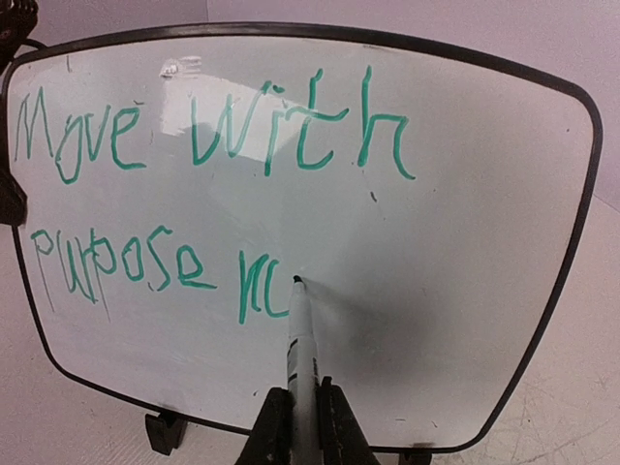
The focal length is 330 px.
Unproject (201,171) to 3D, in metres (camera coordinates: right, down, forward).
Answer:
(-0.039, -0.024, 0.124)

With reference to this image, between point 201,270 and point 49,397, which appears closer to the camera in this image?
point 201,270

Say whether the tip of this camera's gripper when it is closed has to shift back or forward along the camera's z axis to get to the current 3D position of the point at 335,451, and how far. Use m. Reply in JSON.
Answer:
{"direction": "back", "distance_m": 0.031}

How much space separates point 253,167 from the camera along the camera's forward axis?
121 mm

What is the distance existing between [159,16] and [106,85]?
2.101 feet

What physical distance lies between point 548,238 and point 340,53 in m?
0.113

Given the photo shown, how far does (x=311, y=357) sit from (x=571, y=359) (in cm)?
28.5

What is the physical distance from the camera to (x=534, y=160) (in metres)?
0.107

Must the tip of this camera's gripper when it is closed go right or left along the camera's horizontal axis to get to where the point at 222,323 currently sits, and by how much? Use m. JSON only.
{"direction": "left", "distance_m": 0.039}

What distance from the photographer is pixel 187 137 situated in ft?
0.394

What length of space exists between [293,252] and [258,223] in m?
0.018

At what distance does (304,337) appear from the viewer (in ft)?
0.341

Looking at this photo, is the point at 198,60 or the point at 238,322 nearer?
the point at 198,60

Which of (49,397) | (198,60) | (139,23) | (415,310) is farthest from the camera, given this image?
(139,23)

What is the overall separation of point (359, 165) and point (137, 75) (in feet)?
0.315

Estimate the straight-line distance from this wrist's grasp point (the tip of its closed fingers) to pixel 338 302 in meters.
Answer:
0.049

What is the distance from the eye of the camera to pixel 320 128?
114 mm

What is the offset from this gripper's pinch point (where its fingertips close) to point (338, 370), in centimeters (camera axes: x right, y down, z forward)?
(1.5, 1.3, 5.3)

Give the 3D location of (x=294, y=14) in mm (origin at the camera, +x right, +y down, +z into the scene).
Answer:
(-14, -414, 537)

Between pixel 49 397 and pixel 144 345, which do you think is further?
pixel 49 397

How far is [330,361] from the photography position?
0.146 meters

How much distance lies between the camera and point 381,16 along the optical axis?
45.4cm

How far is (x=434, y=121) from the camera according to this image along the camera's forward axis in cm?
10.8

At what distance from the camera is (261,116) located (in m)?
0.115

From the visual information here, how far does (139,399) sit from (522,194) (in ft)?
0.767

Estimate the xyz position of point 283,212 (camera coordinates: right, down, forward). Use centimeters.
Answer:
(-0.7, -0.8, 12.6)

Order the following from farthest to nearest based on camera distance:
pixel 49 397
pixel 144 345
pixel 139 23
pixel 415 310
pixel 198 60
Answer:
pixel 139 23 → pixel 49 397 → pixel 144 345 → pixel 415 310 → pixel 198 60
